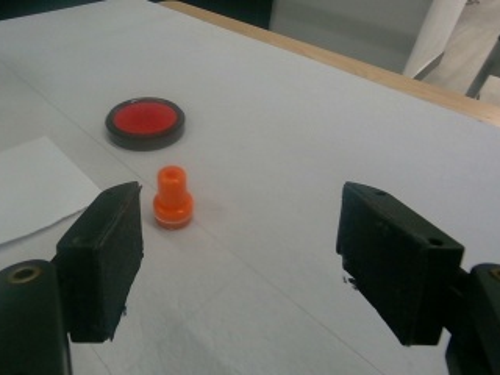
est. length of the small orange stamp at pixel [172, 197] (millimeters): 40
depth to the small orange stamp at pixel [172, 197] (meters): 0.207
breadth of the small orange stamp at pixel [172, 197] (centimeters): 2.4
